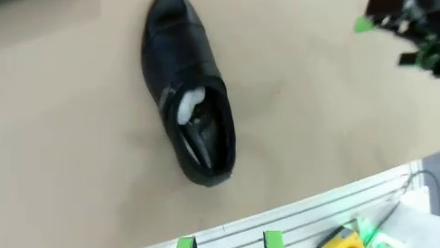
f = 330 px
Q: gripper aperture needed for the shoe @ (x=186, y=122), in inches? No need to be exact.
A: 3 inches
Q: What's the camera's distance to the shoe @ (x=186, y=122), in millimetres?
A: 386 millimetres
